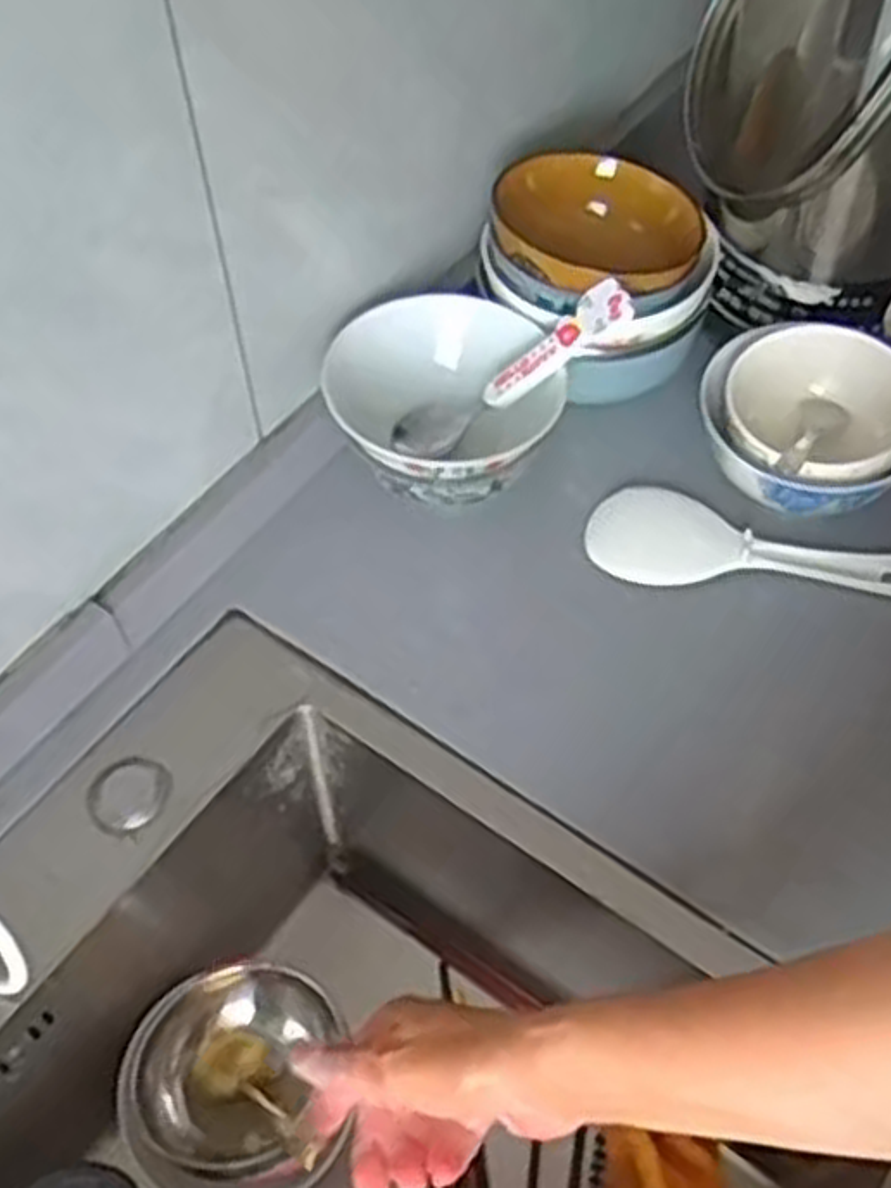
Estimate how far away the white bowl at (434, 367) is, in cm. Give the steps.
Endpoints: (321, 396), (567, 396)
True size ~ 14.0 cm
Size in the image = 567 - 321 = 246 px
Focal length ~ 1210 px
Distance = focal length * true size / size in the image = 1210 * 14.0 / 246 = 68.9 cm
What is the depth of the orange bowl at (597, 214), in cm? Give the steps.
Endpoints: (493, 216), (704, 221)
True size ~ 12.8 cm
Size in the image = sqrt((704 - 493)**2 + (221 - 216)**2) = 211 px
Distance = focal length * true size / size in the image = 1210 * 12.8 / 211 = 73.4 cm
